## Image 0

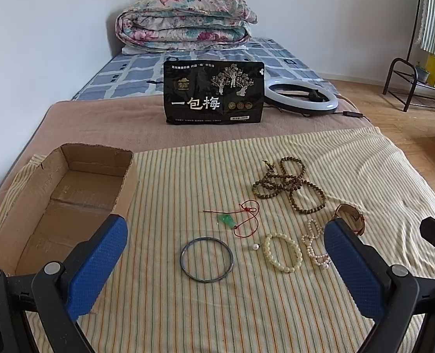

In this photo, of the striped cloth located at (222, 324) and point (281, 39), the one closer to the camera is the striped cloth located at (222, 324).
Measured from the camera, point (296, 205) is thirty-eight centimetres away.
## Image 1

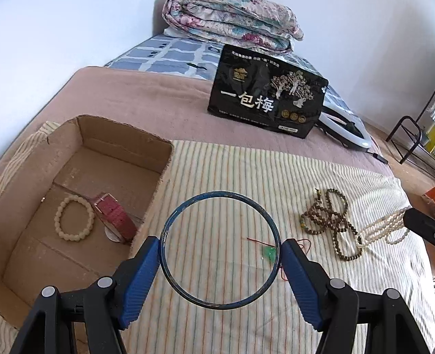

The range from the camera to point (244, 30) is ninety centimetres.
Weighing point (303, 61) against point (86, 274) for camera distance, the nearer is point (86, 274).
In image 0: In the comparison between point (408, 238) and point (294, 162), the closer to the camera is point (408, 238).
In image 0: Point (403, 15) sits one hundred thirty-one centimetres from the camera.
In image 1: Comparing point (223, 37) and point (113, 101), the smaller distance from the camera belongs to point (113, 101).
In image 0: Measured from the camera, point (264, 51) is one hundred twenty centimetres away.
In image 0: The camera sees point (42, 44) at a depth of forty-eight centimetres.
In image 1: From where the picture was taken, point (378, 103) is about one hundred fifty centimetres away.
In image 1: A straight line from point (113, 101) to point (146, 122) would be eleven centimetres long.
